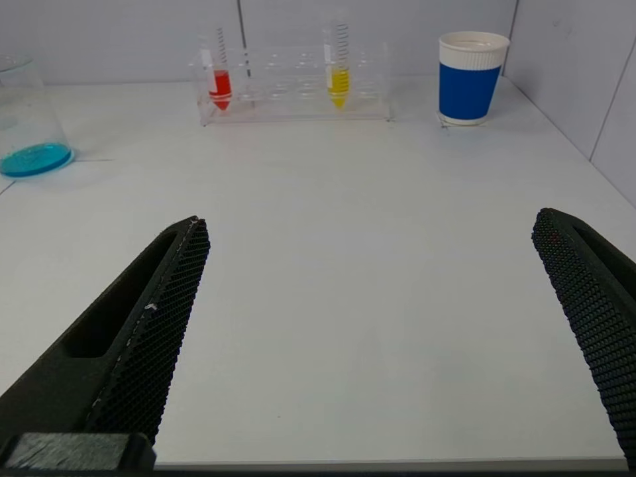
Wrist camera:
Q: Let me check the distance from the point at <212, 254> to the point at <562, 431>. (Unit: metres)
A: 0.262
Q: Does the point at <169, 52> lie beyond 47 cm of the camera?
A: Yes
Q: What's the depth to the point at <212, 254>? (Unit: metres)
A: 0.347
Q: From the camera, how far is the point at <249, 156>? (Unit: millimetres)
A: 479
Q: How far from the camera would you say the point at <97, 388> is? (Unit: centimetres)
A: 7.2
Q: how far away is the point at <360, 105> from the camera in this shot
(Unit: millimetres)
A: 543
